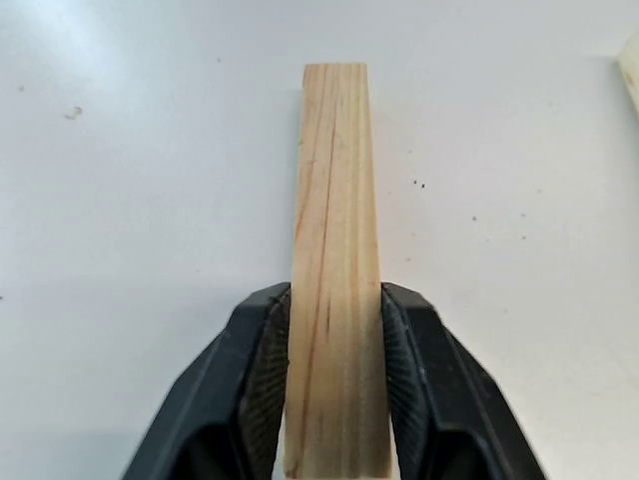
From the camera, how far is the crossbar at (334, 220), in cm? 10.1 cm.
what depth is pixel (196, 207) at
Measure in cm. 12.2 cm.
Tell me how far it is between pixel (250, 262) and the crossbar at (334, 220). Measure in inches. 1.5 in.
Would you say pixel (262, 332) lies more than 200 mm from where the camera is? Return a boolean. False
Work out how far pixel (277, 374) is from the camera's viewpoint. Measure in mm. 74 mm.
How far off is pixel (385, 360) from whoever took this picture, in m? 0.083 m.
